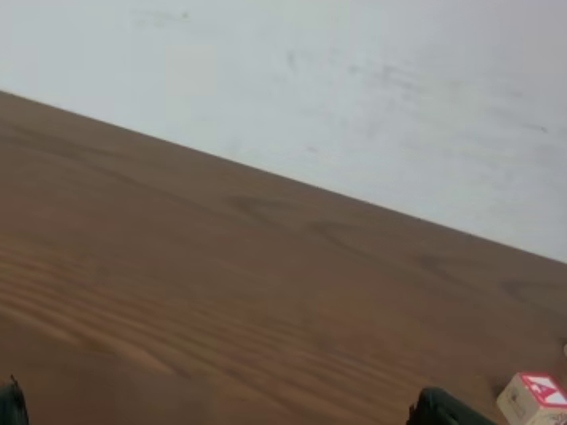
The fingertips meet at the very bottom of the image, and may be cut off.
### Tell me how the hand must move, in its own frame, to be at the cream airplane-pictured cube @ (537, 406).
Right by 8.1 inches, down by 7.0 inches and forward by 7.0 inches

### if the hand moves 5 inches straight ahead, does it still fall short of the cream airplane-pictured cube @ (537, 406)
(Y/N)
Y

